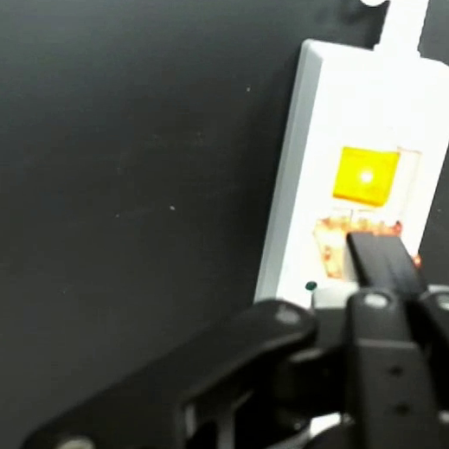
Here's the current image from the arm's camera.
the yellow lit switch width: 2.1 cm
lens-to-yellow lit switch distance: 22.7 cm
